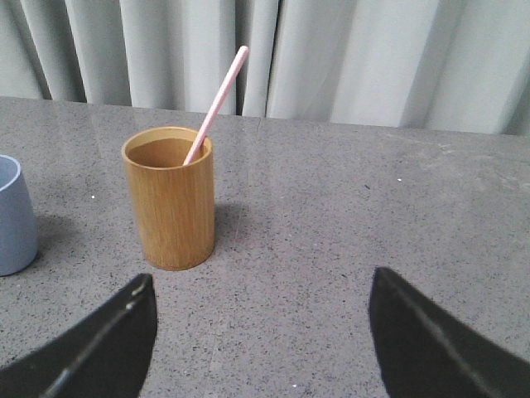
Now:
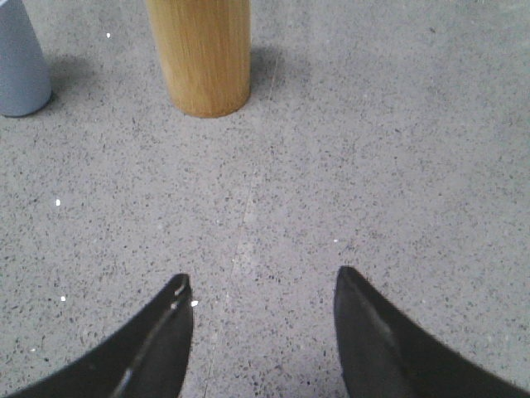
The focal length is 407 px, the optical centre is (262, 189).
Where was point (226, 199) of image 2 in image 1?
[193, 348]
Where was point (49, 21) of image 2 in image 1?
[40, 185]
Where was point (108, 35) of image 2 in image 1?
[92, 197]
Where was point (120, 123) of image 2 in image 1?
[98, 278]
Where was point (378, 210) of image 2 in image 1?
[331, 352]
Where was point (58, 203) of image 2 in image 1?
hidden
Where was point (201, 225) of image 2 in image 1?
[170, 377]
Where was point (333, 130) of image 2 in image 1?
[289, 277]
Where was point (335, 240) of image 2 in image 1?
[294, 386]
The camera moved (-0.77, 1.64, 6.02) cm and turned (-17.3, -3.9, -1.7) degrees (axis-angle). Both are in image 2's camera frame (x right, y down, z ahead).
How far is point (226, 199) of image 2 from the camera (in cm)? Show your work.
In image 1: (193, 348)
Lens distortion: small
Without the rotation = (193, 348) rotated by (17.3, 3.9, 1.7) degrees = (222, 215)
Disparity in y = 215 - 199 = 16 px
Pixels from centre = 215 - 189 = 26 px
Depth = (focal length * move down - pixels from centre * move ahead) / disparity = (407 * 1.64 - 26 * 6.02) / 16 = (667.48 - 156.52) / 16 = 510.96 / 16 = 31.9 cm
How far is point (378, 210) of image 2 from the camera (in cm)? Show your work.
In image 1: (331, 352)
Lens distortion: small
Without the rotation = (331, 352) rotated by (17.3, 3.9, 1.7) degrees = (351, 225)
Disparity in x = 351 - 378 = -27 px
Pixels from centre = 351 - 262 = 89 px
Depth = (focal length * move right - pixels from centre * move ahead) / disparity = (407 * (-0.77) - 89 * 6.02) / (-27) = (-313.39 - 535.78) / (-27) = -849.17 / (-27) = 31.5 cm
